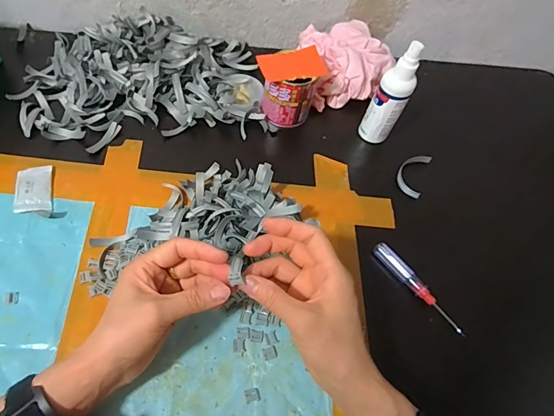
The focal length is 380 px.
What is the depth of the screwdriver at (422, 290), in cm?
40.8
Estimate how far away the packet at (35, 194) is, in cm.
43.8
